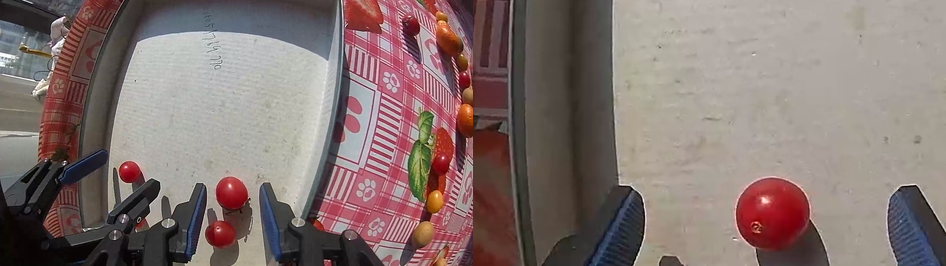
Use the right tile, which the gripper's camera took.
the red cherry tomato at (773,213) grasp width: 2.0 cm
